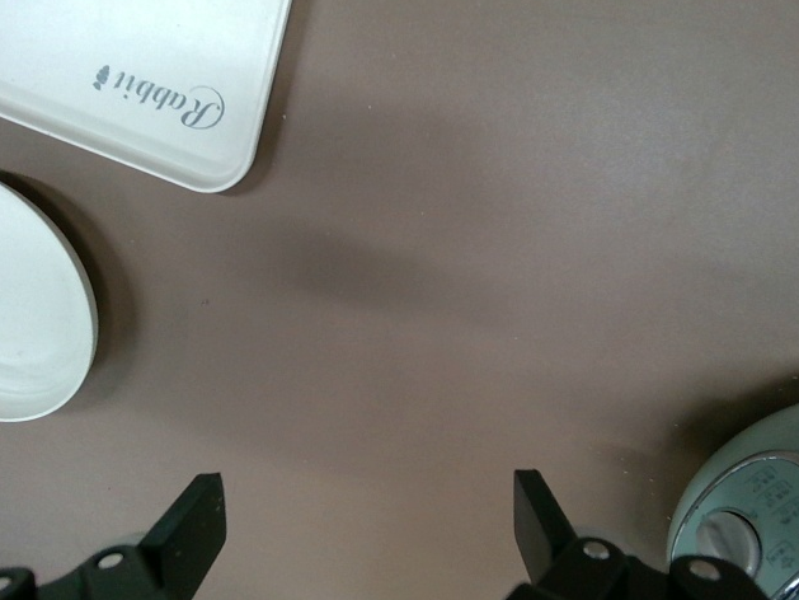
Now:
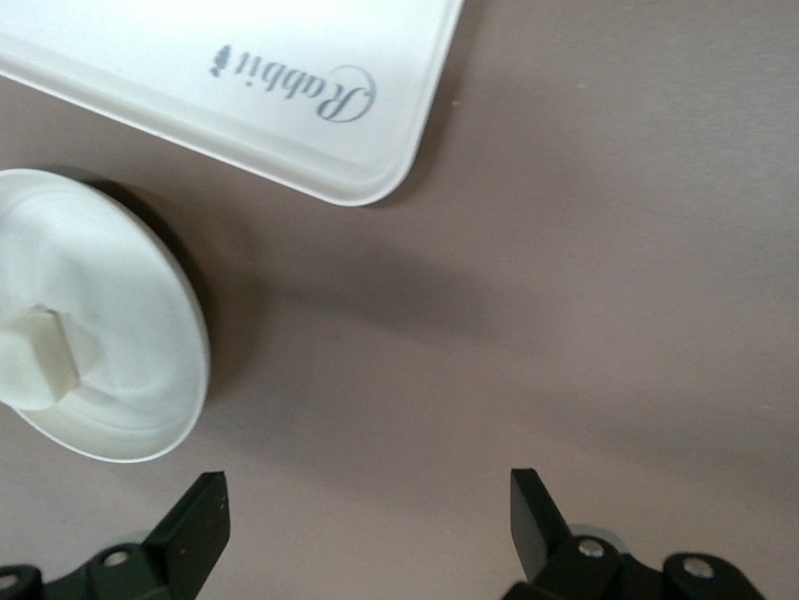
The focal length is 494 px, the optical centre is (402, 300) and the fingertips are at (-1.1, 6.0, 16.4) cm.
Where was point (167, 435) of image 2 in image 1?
[55, 396]
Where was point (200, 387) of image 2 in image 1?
[87, 351]
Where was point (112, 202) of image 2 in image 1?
[9, 191]
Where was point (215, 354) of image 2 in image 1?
[102, 321]
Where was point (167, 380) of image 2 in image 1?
[58, 347]
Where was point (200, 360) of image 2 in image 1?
[88, 327]
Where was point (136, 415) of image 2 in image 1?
[29, 380]
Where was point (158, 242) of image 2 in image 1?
[50, 225]
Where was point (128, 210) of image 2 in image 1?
[24, 198]
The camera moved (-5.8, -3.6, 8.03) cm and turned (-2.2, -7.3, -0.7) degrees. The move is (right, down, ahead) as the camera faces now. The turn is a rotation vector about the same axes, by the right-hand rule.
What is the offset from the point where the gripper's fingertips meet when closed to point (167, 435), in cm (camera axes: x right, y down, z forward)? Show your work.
In image 1: (55, 396)
Lens distortion: small
Without the rotation = (55, 396) rotated by (2.2, 7.3, 0.7) degrees = (143, 366)
Shift in y = 366 - 435 = -69 px
Pixels from centre = 366 - 300 = 66 px
Depth = (focal length × move down - pixels from centre × move ahead) / shift = (494 × (-3.6) - 66 × 8.03) / (-69) = (-1778.4 - 529.98) / (-69) = -2308.38 / (-69) = 33.5 cm
Right of the camera ≈ -16.1 cm
Down from the camera ≈ 9.2 cm
From the fingertips = (right, down, depth) - fingertips = (-16.1, 9.2, 33.5) - (-1.1, 6.0, 16.4) = (-15.0, 3.2, 17.1) cm
Between the fingers? no
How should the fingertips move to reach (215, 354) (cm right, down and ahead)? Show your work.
In image 1: (102, 321)
Lens distortion: small
Without the rotation = (102, 321) rotated by (2.2, 7.3, 0.7) degrees = (182, 298)
Shift in y = 298 - 354 = -56 px
Pixels from centre = 298 - 300 = -2 px
Depth = (focal length × move down - pixels from centre × move ahead) / shift = (494 × (-3.6) - (-2) × 8.03) / (-56) = (-1778.4 - (-16.06)) / (-56) = -1762.34 / (-56) = 31.5 cm
Right of the camera = (x - centre x) × depth / focal length = (215 - 402) × 31.5 / 494 = -11.9 cm
Down from the camera = (y - centre y) × depth / focal length = (354 - 300) × 31.5 / 494 = 3.4 cm
From the fingertips = (right, down, depth) - fingertips = (-11.9, 3.4, 31.5) - (-1.1, 6.0, 16.4) = (-10.8, -2.6, 15.1) cm
Between the fingers? no
